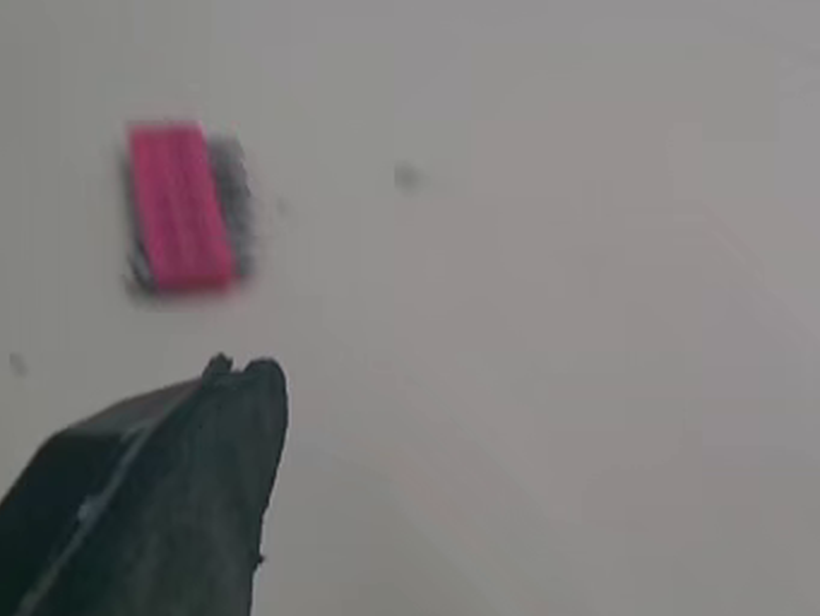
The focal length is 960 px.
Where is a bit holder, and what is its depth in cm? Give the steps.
Pixel: (179, 210)
Opposite edges: (129, 211), (249, 201)
Size in the image = sqrt((249 - 129)^2 + (211 - 201)^2) = 120 px
Actual size: about 2.8 cm
Depth = focal length * actual size / size in the image = 960 * 2.8 / 120 = 22.4 cm
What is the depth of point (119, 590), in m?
0.061
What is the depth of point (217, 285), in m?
0.218
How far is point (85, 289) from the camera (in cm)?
21.2
